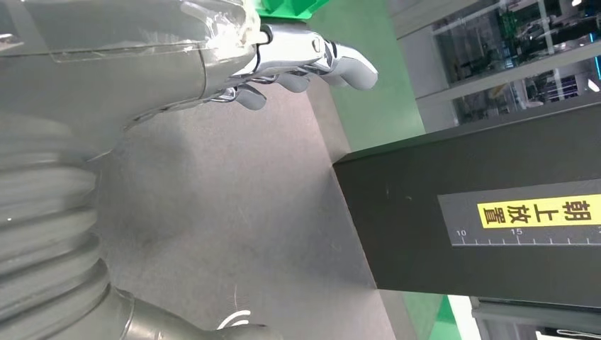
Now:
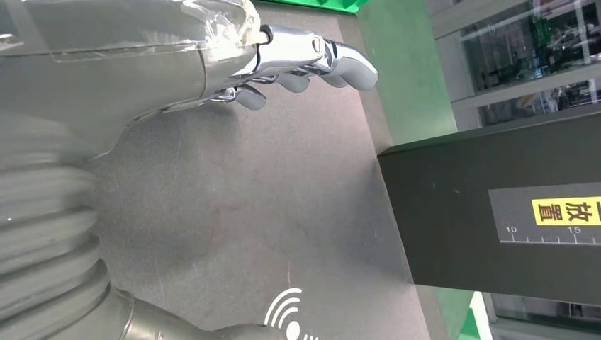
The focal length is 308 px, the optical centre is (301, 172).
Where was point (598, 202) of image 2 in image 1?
[535, 205]
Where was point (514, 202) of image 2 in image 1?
[462, 207]
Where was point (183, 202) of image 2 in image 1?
[106, 239]
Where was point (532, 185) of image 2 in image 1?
[479, 189]
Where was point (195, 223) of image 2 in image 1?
[121, 258]
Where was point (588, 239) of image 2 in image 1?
[529, 239]
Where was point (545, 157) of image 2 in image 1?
[486, 162]
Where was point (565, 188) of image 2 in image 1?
[507, 191]
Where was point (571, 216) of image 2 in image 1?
[513, 218]
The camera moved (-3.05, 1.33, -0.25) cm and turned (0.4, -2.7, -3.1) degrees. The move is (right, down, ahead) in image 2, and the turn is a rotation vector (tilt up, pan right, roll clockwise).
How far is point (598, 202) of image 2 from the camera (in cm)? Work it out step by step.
Same point in image 1: (535, 205)
Lens distortion: small
Corrected for the turn = (535, 205) rotated by (-0.4, 2.7, 3.1) degrees = (557, 222)
Disparity in x = 557 - 598 = -41 px
Pixels from centre = 557 - 301 = 256 px
Depth = (focal length · move right - pixels from centre · move ahead) / disparity = (308 · (-3.05) - 256 · (-0.25)) / (-41) = (-939.4 - (-64)) / (-41) = -875.4 / (-41) = 21.4 cm
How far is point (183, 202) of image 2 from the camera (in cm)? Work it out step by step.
Same point in image 1: (106, 239)
Lens distortion: small
Corrected for the turn = (106, 239) rotated by (-0.4, 2.7, 3.1) degrees = (122, 229)
Disparity in x = 122 - 183 = -61 px
Pixels from centre = 122 - 301 = -179 px
Depth = (focal length · move right - pixels from centre · move ahead) / disparity = (308 · (-3.05) - (-179) · (-0.25)) / (-61) = (-939.4 - 44.75) / (-61) = -984.15 / (-61) = 16.1 cm
